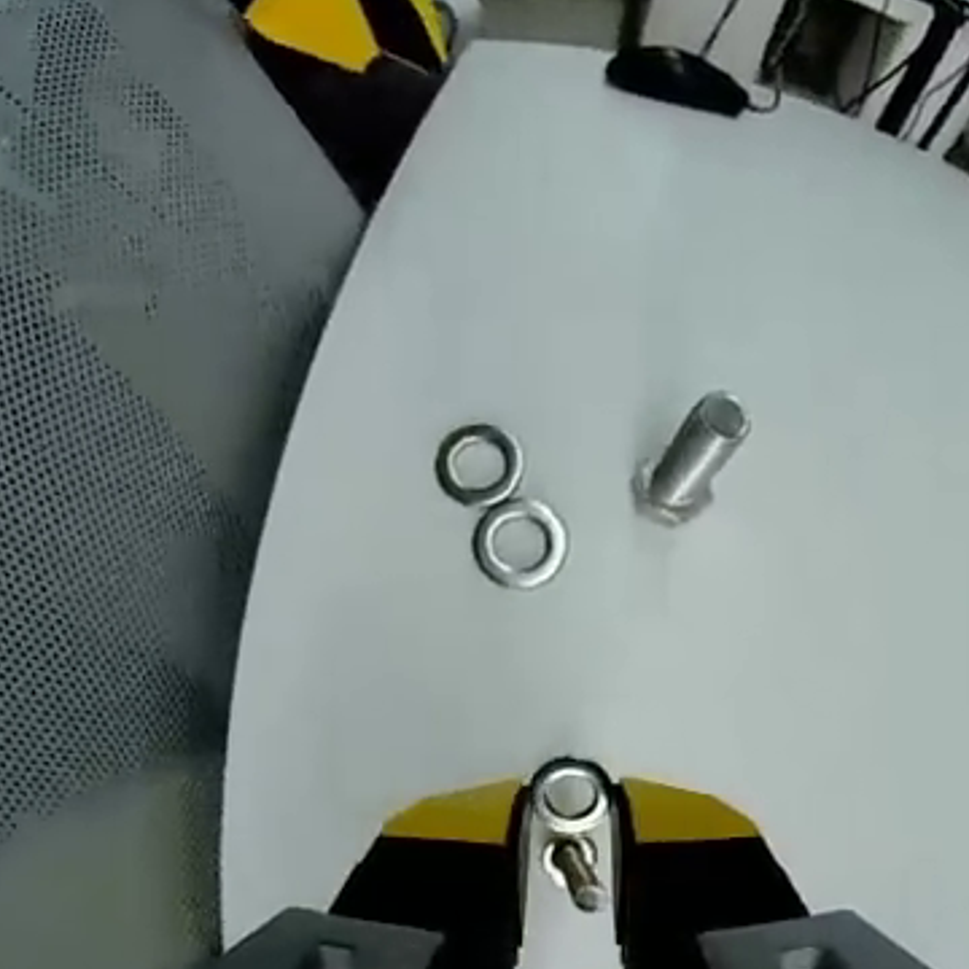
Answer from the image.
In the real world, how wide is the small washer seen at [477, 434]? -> Around 3.6 cm
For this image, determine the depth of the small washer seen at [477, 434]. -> Around 23.6 cm
